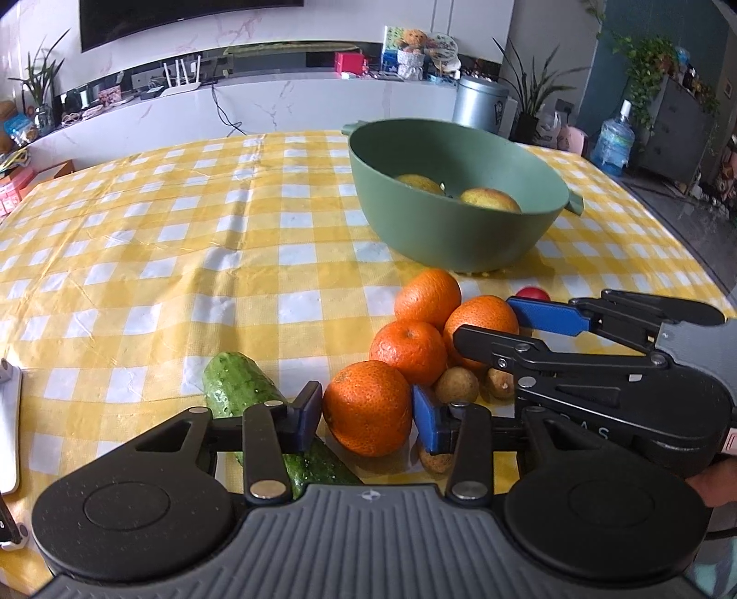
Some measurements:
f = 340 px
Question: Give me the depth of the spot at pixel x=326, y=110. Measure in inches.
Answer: 56.9 in

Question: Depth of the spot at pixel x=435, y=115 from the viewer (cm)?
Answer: 156.4 cm

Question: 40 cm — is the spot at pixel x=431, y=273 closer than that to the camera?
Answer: yes

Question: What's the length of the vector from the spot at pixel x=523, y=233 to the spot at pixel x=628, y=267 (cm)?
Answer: 22.1 cm

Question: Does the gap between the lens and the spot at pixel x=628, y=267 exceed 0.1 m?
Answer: yes

